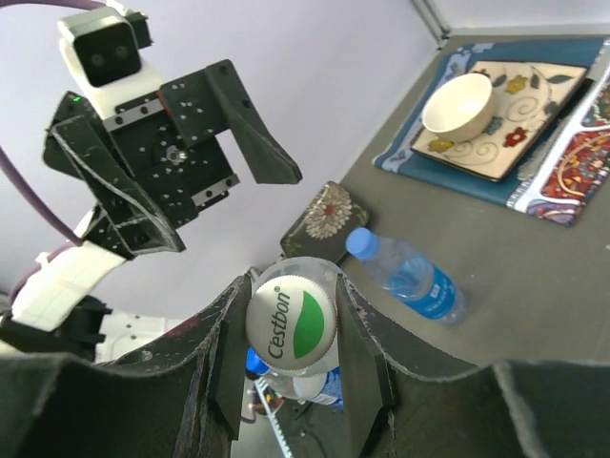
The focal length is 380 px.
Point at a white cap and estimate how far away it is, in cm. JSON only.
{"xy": [291, 320], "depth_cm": 12.5}
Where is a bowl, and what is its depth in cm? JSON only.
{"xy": [457, 104], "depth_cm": 64.6}
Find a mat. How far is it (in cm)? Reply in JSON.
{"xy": [572, 162], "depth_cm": 50.3}
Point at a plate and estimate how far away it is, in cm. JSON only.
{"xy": [515, 134], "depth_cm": 57.7}
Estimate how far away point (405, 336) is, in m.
0.088
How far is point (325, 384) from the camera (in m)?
0.454
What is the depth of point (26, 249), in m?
0.712
